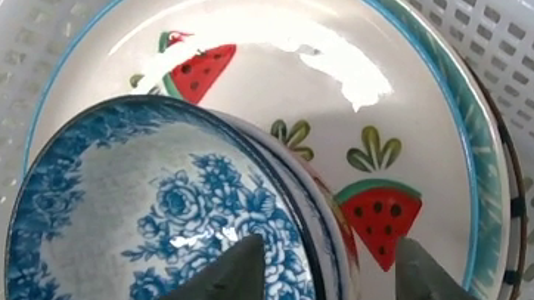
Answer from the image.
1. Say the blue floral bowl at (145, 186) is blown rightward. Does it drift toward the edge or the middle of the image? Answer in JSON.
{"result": "the middle"}
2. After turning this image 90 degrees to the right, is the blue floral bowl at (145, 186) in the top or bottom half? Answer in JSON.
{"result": "top"}
